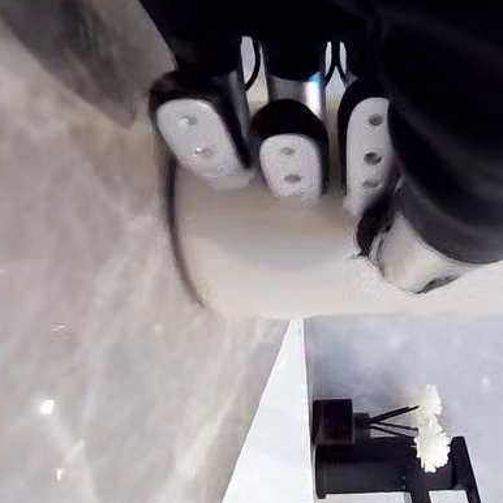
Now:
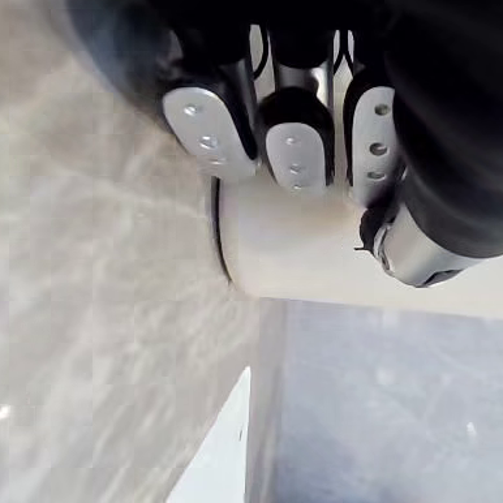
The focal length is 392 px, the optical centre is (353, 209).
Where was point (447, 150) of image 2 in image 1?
on the gripper
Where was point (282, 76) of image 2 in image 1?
on the gripper
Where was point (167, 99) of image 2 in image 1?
on the gripper
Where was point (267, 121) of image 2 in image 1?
moved
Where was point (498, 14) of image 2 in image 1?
on the gripper
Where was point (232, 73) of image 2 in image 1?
on the gripper
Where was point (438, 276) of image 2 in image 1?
on the gripper
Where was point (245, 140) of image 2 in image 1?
on the gripper
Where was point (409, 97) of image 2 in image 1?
on the gripper
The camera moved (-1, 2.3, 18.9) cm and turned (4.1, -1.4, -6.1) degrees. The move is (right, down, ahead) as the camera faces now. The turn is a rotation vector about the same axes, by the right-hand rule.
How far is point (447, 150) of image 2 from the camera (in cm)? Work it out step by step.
Same point in image 1: it moves with the camera, so can't triangulate
Estimated depth ≈ 6.1 cm
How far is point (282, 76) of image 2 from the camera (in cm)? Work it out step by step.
Same point in image 1: it moves with the camera, so can't triangulate
Estimated depth ≈ 9.7 cm
